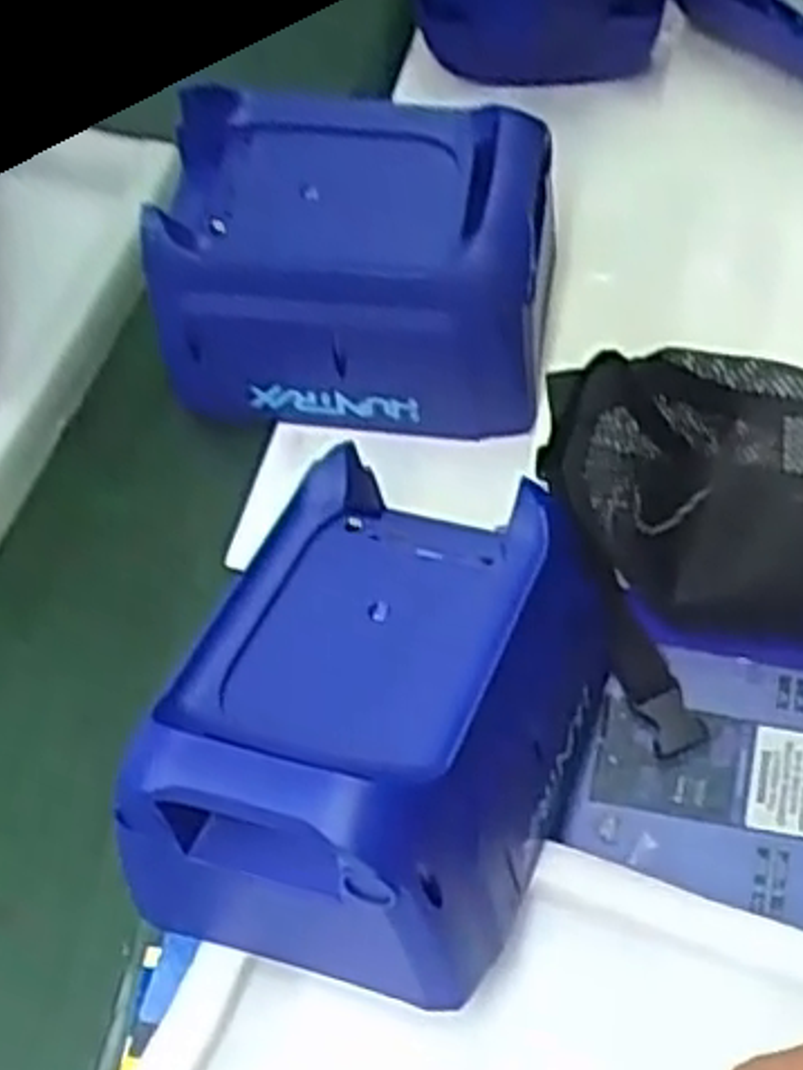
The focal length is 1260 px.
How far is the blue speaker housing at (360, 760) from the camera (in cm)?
56.2
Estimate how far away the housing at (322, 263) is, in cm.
72.0
